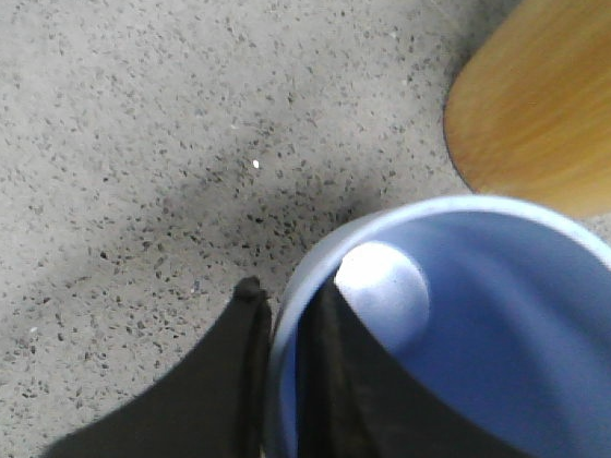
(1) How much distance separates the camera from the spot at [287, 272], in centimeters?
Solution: 21.2 cm
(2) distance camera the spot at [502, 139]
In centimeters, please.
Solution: 17.6 cm
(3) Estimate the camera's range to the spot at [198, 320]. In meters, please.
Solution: 0.208 m
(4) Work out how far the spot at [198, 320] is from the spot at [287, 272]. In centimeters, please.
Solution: 3.9 cm
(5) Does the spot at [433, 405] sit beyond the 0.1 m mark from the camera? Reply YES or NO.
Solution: NO
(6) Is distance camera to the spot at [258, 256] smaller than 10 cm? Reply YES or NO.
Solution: NO
